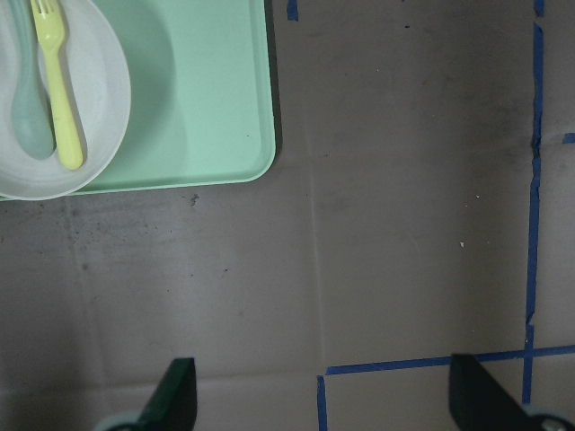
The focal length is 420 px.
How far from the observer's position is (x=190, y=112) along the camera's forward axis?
412mm

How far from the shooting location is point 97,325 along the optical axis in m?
0.458

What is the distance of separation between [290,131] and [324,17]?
111 mm

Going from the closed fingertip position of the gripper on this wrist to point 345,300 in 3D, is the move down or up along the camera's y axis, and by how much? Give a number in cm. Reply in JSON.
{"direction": "down", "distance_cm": 3.4}

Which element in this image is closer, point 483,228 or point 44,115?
point 44,115

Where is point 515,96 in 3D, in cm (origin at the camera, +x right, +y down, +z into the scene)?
(22.7, -12.1, 41.6)

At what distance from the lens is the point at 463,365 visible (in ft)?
0.442

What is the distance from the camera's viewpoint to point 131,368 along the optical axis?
47.0 cm

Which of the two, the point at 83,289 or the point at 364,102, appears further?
the point at 83,289

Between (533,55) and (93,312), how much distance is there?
1.725 ft

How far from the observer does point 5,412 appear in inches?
18.84

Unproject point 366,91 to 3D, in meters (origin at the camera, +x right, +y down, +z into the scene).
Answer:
(0.076, -0.124, 0.412)

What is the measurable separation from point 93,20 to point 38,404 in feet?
1.390

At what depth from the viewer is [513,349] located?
476 mm

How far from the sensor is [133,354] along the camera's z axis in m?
0.466

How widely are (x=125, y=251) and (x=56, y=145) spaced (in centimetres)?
12.5

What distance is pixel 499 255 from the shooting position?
45.2 cm

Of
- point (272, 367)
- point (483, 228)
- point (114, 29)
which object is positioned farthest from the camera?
point (272, 367)

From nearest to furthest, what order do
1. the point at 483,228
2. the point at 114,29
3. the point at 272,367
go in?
the point at 114,29
the point at 483,228
the point at 272,367

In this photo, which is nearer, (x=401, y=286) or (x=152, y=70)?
(x=152, y=70)

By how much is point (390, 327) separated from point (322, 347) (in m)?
0.080

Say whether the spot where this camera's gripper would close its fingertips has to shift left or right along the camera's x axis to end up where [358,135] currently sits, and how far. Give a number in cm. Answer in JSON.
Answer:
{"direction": "right", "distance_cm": 5.9}

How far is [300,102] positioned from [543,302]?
34.7cm

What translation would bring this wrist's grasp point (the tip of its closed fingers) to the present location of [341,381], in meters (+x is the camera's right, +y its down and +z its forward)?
(0.049, 0.131, 0.319)

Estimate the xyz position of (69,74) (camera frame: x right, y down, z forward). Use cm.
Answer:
(-21.2, -13.8, 40.2)

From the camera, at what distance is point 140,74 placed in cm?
40.4

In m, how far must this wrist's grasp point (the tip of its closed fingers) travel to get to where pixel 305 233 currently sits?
0.284
